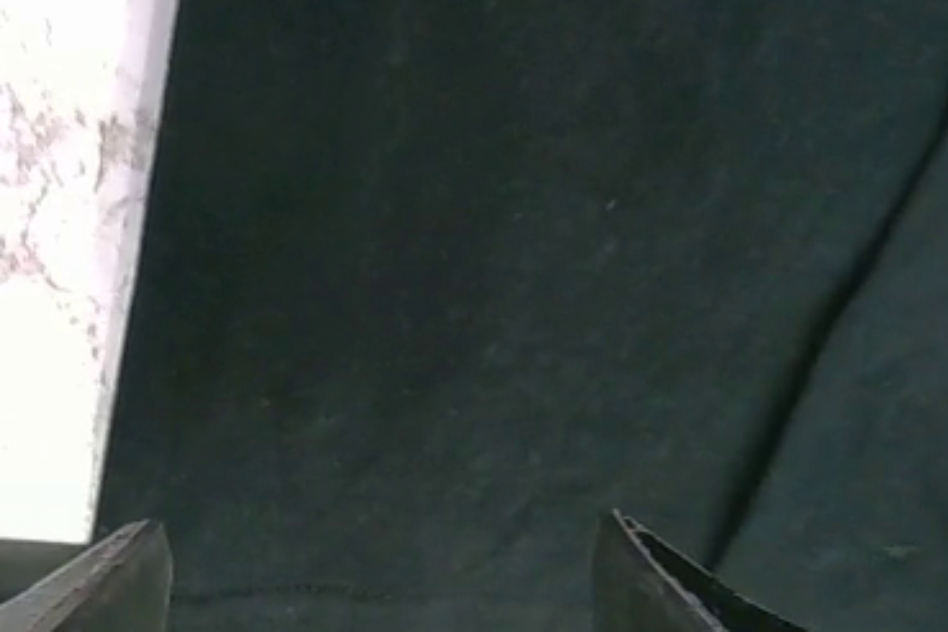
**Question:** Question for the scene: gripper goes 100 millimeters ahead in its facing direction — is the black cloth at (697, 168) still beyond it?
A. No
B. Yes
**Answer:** A

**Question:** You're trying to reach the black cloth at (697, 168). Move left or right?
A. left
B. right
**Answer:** B

